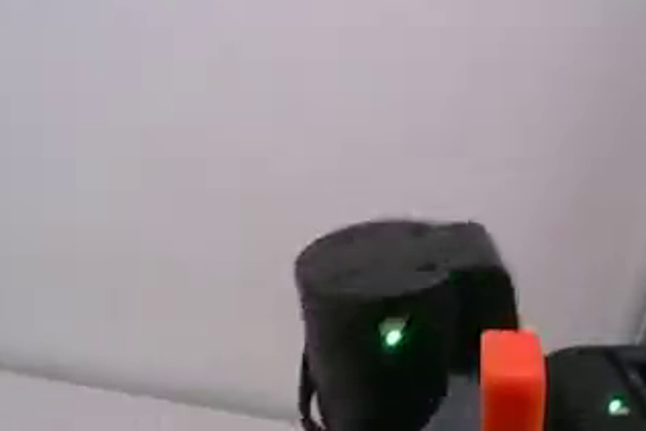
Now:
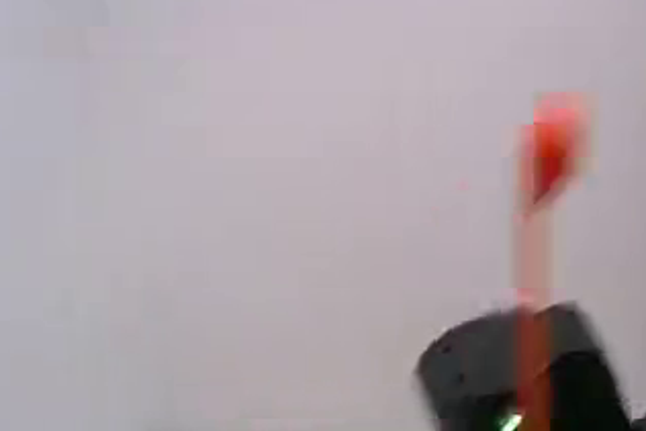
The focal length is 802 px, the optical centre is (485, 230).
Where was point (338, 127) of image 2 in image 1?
[225, 36]
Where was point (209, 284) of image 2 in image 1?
[47, 183]
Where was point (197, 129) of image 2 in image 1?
[61, 6]
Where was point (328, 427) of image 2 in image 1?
[159, 360]
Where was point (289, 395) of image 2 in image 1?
[121, 319]
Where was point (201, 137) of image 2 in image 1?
[65, 16]
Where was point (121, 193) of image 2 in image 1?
out of view
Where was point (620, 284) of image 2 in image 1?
hidden
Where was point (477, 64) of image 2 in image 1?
out of view
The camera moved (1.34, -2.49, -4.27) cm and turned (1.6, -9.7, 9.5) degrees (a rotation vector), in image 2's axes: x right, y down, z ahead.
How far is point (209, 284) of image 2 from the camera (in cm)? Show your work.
In image 1: (47, 183)
Lens distortion: small
Corrected for the turn = (47, 183) rotated by (-1.6, 9.7, -9.5) degrees = (209, 265)
Disparity in y = 265 - 284 = -19 px
Pixels from centre = 265 - 230 = 35 px
Depth = (focal length * move down - pixels from centre * move ahead) / disparity = (802 * (-2.49) - 35 * (-4.27)) / (-19) = (-1996.98 - (-149.45)) / (-19) = -1847.53 / (-19) = 97.2 cm
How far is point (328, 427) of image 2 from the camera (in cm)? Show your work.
In image 1: (159, 360)
Lens distortion: small
Corrected for the turn = (159, 360) rotated by (-1.6, 9.7, -9.5) degrees = (332, 415)
Disparity in y = 415 - 427 = -12 px
Pixels from centre = 415 - 230 = 185 px
Depth = (focal length * move down - pixels from centre * move ahead) / disparity = (802 * (-2.49) - 185 * (-4.27)) / (-12) = (-1996.98 - (-789.95)) / (-12) = -1207.03 / (-12) = 100.6 cm
